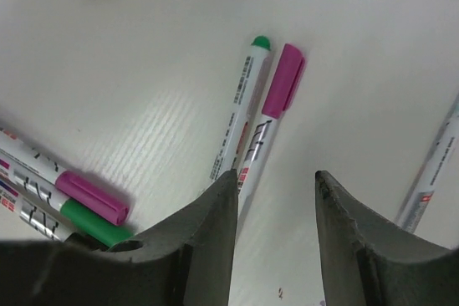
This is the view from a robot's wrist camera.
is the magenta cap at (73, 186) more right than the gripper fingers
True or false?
False.
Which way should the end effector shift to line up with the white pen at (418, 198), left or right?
Right.
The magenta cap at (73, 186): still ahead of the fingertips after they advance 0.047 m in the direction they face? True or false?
False.
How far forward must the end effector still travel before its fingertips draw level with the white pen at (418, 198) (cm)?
2.6 cm.
